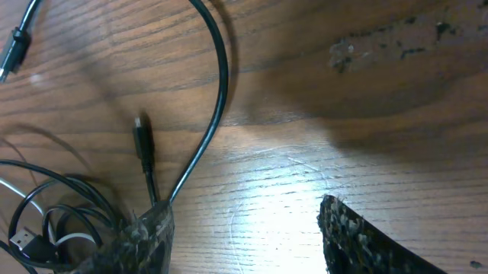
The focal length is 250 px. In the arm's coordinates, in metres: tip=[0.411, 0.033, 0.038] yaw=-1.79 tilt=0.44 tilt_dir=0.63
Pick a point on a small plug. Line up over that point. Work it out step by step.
Small plug: at (14, 52)
Going straight down, the gripper lands at: (270, 186)
Offset right in the picture ≈ -0.201 m
Offset up in the picture ≈ 0.082 m
Picture right, in the arm's axes = (cos(yaw), sin(yaw)) = (cos(-1.79), sin(-1.79)) = (-0.217, -0.976)
Picture up, in the arm's axes = (-sin(yaw), cos(yaw)) = (0.976, -0.217)
Move = offset right × picture right + offset up × picture up = -0.201 × (-0.217, -0.976) + 0.082 × (0.976, -0.217) = (0.124, 0.178) m
Goal = tip + move = (0.411, 0.033) + (0.124, 0.178) = (0.535, 0.211) m
Length of the move = √(0.124² + 0.178²) = 0.217 m
Already lined up (within 0.02 m)? 0.217 ≥ 0.02, so no
